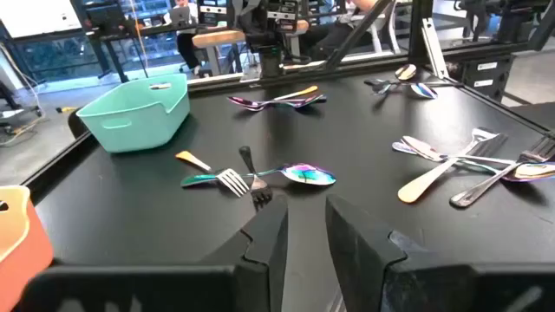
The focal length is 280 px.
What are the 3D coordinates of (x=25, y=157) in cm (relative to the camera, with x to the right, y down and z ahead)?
(-231.1, -1.3, 252.1)

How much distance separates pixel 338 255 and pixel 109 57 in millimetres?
4963

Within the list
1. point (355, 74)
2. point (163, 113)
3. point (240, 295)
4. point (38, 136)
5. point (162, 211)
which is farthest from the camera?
point (38, 136)

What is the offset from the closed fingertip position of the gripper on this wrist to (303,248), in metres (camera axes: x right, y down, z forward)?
(0.011, 0.063, 0.148)

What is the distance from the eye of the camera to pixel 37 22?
3537 mm

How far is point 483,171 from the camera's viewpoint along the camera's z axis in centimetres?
31.2

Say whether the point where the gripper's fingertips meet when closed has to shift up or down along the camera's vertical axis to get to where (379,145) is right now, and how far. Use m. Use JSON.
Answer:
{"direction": "up", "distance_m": 0.038}

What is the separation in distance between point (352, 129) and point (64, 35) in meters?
4.590

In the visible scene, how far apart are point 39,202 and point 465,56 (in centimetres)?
89.5

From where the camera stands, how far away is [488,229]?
243 millimetres

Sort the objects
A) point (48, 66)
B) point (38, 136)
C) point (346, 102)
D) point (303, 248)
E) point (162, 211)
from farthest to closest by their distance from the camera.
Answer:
point (48, 66) > point (38, 136) > point (346, 102) > point (162, 211) > point (303, 248)

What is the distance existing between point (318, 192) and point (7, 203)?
0.320 m

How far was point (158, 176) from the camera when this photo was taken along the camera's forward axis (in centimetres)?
40.5

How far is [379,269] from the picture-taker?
6.0cm

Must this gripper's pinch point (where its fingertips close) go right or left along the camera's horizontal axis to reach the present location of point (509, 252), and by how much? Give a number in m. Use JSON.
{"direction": "right", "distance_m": 0.172}

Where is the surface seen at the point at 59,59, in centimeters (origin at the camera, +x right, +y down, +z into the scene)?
(-316.7, -142.6, 398.2)

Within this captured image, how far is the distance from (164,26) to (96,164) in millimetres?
3685

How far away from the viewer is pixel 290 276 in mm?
234

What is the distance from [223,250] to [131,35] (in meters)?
4.248

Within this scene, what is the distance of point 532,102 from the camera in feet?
7.109

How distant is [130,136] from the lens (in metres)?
0.457

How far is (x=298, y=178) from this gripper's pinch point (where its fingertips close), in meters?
0.221

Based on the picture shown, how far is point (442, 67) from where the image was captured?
610 millimetres

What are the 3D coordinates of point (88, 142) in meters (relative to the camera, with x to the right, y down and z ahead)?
(-0.366, -0.031, 0.530)

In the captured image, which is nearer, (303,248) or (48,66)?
(303,248)

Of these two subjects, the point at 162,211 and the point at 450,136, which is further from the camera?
the point at 450,136

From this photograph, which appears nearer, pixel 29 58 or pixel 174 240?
pixel 174 240
